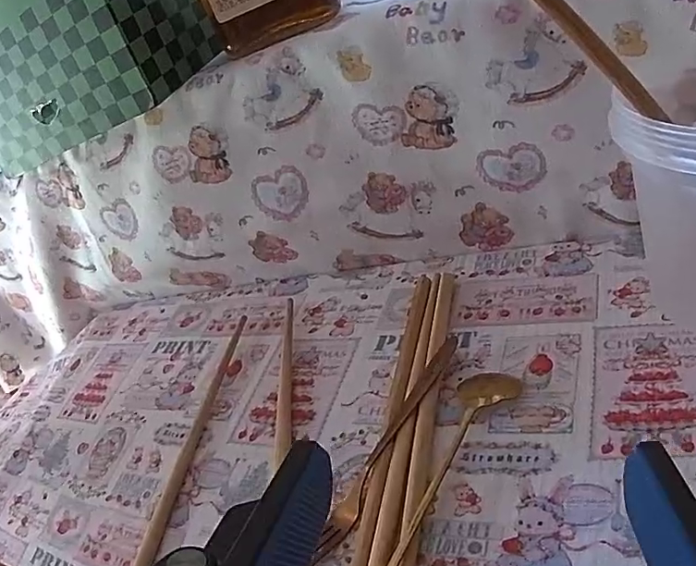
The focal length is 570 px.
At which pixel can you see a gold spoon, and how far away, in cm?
(477, 409), 23.1 cm

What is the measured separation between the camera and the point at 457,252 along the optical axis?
1.066 ft

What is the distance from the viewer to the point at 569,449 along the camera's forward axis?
0.20m

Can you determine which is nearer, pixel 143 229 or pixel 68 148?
pixel 68 148

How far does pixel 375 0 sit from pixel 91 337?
0.34m

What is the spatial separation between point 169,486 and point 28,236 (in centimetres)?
27.4

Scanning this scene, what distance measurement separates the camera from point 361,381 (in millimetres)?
276

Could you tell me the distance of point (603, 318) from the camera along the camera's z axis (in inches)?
9.65

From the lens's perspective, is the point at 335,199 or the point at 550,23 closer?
the point at 550,23

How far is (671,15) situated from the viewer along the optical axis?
20.0 centimetres

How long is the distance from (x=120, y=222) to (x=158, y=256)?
3.8 cm

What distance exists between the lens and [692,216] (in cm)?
17.7

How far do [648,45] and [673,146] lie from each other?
0.275 feet

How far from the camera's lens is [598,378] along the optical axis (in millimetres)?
220

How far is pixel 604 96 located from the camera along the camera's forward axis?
23.7 cm

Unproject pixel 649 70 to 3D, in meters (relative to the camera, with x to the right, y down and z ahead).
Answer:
(0.133, -0.101, 0.221)

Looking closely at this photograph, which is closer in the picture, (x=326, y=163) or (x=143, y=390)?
(x=326, y=163)

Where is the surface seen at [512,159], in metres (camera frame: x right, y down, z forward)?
(0.082, -0.064, 0.276)
